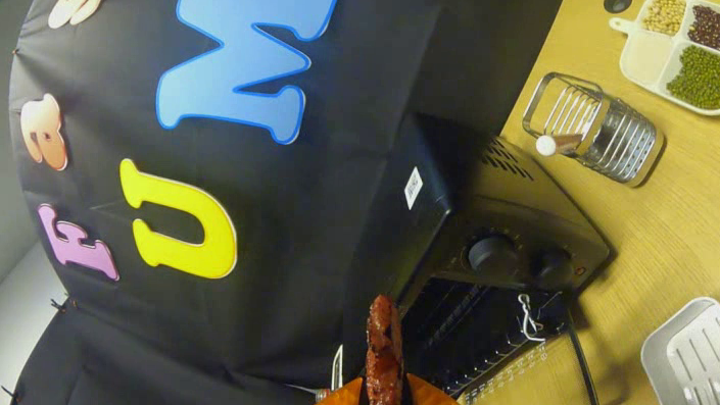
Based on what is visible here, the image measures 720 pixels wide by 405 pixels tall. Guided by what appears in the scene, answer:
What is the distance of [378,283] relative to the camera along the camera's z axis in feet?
1.080

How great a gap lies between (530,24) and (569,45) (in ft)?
0.274

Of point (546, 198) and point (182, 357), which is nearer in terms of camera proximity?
point (546, 198)

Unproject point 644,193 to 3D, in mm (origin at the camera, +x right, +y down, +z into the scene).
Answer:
(255, -21, 213)

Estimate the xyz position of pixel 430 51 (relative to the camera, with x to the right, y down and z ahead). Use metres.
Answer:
(0.101, -0.264, 0.442)

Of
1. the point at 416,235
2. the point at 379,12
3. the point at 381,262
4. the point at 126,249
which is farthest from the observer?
the point at 126,249

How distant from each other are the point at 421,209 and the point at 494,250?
6.9cm

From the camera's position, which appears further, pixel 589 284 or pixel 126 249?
pixel 126 249

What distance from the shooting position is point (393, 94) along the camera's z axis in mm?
487

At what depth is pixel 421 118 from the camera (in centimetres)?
36.2

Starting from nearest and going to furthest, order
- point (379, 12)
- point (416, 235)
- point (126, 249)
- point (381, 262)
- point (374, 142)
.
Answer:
point (416, 235) < point (381, 262) < point (379, 12) < point (374, 142) < point (126, 249)

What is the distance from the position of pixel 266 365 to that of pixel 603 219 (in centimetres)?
94.5

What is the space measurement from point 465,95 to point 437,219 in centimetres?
34.5

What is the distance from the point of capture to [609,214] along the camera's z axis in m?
0.256

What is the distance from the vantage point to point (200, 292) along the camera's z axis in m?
0.735

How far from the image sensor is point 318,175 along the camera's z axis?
1.882 feet

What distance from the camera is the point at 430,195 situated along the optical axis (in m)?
0.240

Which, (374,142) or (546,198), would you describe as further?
(374,142)

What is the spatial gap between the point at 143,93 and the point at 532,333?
733 millimetres

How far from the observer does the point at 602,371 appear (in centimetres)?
19.4

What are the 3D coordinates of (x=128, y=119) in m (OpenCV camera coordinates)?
(-0.468, -0.208, 0.522)

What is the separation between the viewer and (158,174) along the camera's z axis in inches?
23.00

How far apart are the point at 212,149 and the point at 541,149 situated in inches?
21.34
